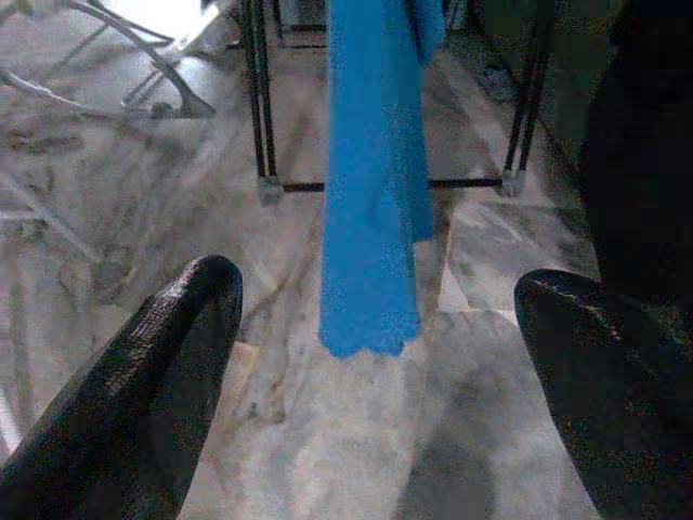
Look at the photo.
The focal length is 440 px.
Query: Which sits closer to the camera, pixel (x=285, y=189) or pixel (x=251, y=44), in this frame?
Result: Pixel (x=251, y=44).
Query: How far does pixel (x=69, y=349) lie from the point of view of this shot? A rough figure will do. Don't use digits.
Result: Seventy-nine centimetres.
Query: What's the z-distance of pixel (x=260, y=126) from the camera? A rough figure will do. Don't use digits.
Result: Eighty-nine centimetres.
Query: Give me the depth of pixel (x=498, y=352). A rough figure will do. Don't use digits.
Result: Eighty-two centimetres.
